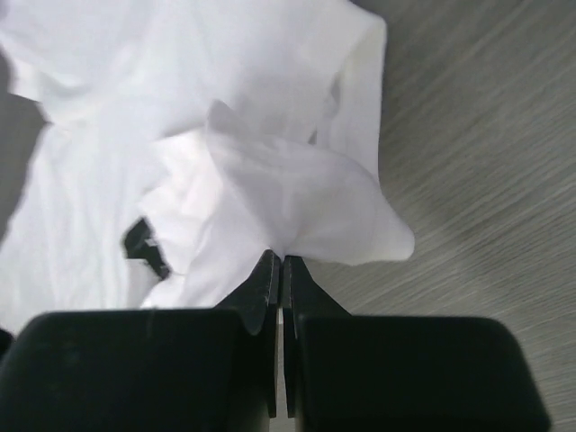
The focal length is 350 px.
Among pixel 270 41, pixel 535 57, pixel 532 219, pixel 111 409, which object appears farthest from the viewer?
pixel 270 41

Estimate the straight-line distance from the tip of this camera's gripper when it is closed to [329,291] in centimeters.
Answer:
14.9

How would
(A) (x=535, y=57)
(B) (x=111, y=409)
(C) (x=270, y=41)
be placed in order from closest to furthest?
(B) (x=111, y=409) < (A) (x=535, y=57) < (C) (x=270, y=41)

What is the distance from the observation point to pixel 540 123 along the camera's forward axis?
194 mm

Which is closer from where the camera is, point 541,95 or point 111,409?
point 111,409

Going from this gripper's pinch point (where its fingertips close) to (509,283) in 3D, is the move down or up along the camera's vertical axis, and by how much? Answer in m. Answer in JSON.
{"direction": "down", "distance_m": 0.026}

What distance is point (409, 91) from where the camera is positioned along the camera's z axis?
21.7 centimetres

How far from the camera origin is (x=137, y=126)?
1.060 feet

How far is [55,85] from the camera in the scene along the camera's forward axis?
35.6 cm

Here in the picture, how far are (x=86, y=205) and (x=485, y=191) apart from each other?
391 mm

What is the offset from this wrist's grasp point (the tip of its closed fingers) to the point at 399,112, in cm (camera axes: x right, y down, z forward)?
(7.3, -8.4, 7.4)

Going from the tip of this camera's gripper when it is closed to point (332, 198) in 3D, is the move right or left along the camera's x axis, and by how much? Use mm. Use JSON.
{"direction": "right", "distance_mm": 26}

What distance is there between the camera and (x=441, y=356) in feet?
0.10

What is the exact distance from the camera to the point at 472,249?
0.23 meters

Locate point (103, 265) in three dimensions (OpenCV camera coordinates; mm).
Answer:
(-221, 59, 415)

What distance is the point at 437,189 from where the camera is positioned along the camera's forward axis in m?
0.23

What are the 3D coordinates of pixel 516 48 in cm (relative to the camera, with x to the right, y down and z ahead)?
(12.3, -9.0, 18.8)

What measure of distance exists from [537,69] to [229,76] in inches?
7.82

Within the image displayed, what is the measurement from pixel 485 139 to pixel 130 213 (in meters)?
0.33

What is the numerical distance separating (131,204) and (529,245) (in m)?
0.34

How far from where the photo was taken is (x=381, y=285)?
0.27m

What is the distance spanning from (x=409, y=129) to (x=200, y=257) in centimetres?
19.4

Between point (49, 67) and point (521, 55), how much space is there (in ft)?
1.33

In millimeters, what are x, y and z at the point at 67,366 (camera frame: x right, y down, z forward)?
(-20, 14, 31)

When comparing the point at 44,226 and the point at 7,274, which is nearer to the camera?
the point at 44,226

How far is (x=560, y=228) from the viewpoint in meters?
0.20

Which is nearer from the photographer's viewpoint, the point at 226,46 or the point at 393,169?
the point at 393,169
